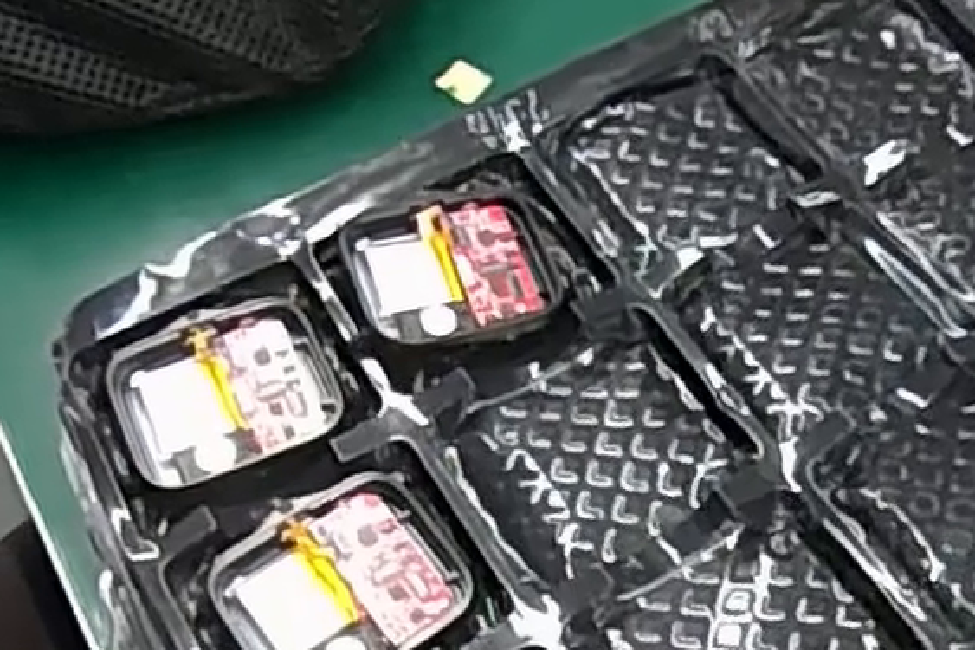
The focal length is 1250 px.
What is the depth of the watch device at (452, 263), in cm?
26.6
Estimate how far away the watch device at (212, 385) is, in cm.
25.7
